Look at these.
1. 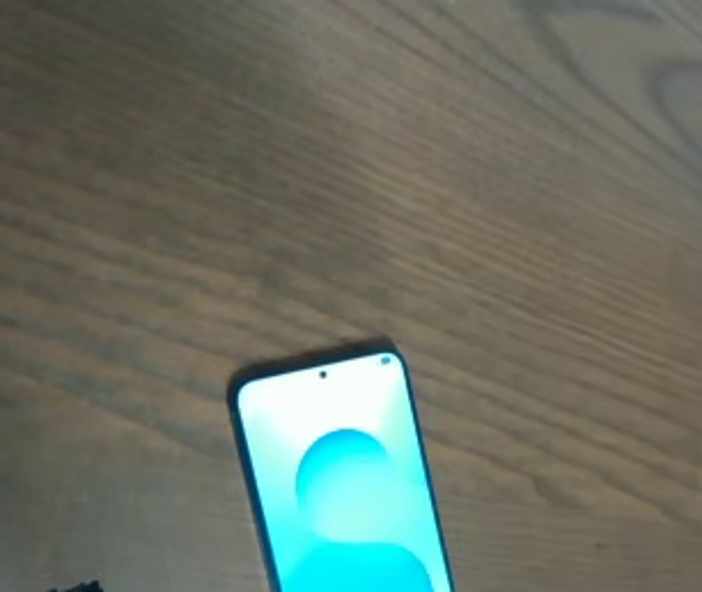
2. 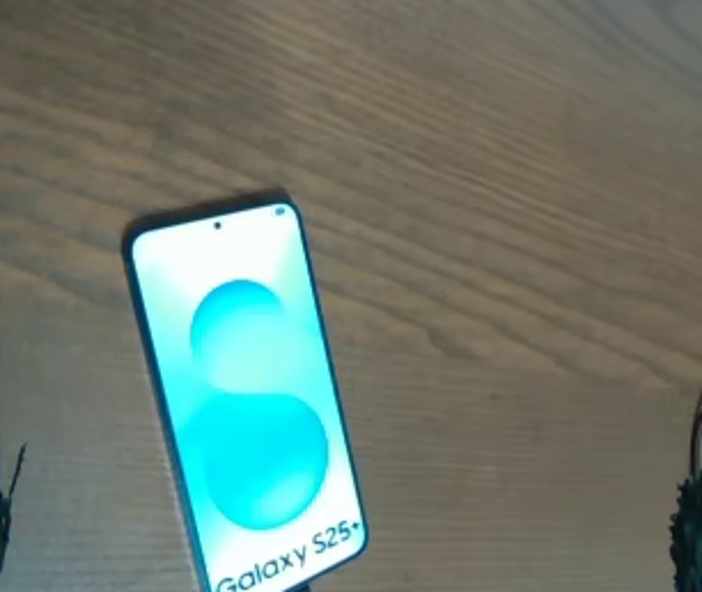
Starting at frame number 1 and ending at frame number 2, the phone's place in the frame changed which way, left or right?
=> Left.
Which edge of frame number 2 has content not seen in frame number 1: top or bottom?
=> Bottom.
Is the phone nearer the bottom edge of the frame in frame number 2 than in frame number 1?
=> No.
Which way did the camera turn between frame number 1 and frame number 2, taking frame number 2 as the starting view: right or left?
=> Left.
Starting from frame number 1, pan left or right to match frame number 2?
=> Right.
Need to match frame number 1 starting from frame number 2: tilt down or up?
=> Up.
